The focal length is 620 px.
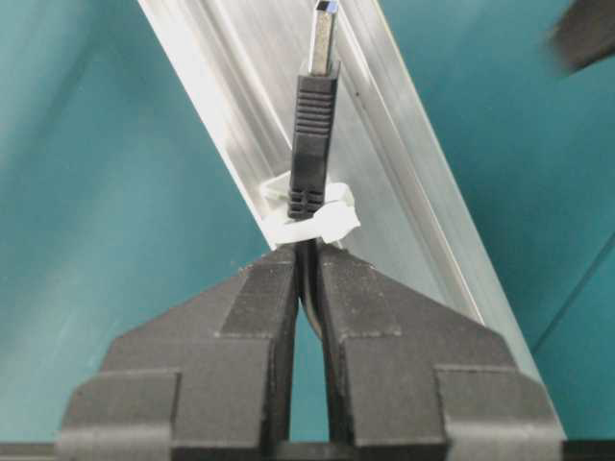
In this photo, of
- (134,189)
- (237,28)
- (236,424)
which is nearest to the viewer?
(236,424)

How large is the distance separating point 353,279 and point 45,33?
14.4 cm

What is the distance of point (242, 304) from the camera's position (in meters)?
0.100

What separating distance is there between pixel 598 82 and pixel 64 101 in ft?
0.605

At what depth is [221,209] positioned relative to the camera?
218mm

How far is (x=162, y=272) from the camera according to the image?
22.1 centimetres

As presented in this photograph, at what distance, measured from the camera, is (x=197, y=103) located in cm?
19.2

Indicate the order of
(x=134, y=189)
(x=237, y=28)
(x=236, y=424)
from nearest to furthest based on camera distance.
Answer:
1. (x=236, y=424)
2. (x=237, y=28)
3. (x=134, y=189)

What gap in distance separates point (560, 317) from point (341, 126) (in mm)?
121

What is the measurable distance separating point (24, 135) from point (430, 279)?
0.466 feet

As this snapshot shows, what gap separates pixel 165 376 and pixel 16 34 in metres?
0.168

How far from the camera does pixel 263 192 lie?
0.192m

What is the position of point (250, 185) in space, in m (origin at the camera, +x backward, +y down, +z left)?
(-0.198, -0.017, 0.017)

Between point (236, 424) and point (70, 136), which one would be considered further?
point (70, 136)

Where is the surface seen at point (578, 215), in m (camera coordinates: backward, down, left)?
(-0.234, -0.009, -0.103)

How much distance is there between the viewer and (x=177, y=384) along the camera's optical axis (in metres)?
0.071

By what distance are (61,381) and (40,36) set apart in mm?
120

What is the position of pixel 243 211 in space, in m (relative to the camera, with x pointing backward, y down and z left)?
(-0.219, -0.010, 0.021)

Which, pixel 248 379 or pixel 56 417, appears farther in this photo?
pixel 56 417

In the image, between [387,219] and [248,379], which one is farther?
[387,219]

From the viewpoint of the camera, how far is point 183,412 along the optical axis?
0.068 meters

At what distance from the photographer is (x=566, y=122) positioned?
0.225 metres

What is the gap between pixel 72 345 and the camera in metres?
0.224
